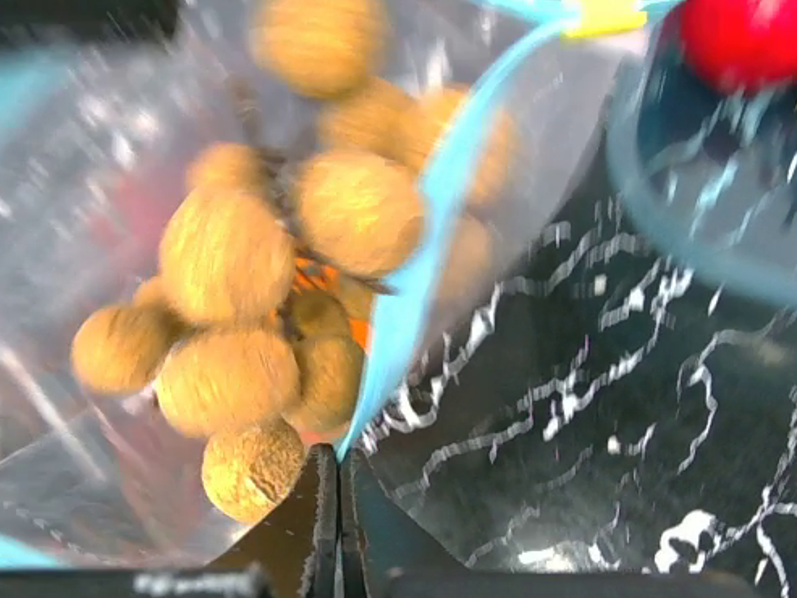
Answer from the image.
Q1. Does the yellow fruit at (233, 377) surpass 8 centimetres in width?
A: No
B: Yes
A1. A

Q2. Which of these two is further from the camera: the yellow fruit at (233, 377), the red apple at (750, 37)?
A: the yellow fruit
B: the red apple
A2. B

